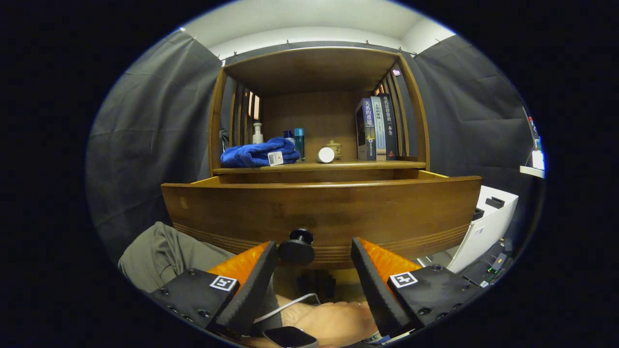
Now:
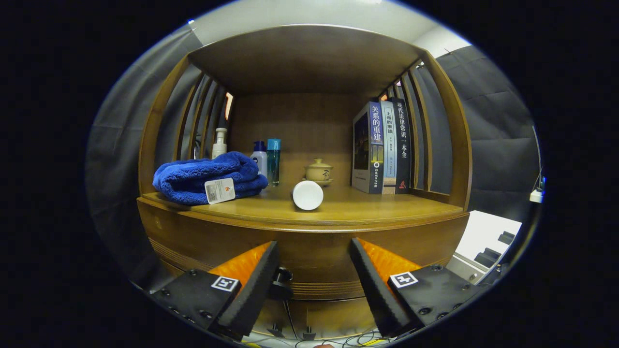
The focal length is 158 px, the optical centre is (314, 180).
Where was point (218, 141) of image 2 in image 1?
[256, 133]
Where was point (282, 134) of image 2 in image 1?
[303, 124]
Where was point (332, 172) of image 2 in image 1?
[342, 148]
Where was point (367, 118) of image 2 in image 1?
[362, 109]
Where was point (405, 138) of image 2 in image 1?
[391, 121]
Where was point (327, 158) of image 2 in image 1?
[338, 139]
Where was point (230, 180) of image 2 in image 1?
[280, 152]
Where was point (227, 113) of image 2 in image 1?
[257, 111]
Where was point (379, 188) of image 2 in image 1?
[374, 156]
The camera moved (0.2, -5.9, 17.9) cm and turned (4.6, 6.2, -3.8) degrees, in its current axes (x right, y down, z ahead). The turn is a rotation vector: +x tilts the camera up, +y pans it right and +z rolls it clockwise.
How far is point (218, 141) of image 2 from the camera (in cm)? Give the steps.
In image 1: (256, 133)
Lens distortion: too large to triangulate
Estimated depth ~ 40.0 cm
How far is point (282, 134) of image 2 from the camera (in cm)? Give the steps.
In image 1: (303, 124)
Lens distortion: too large to triangulate
Estimated depth ~ 51.4 cm
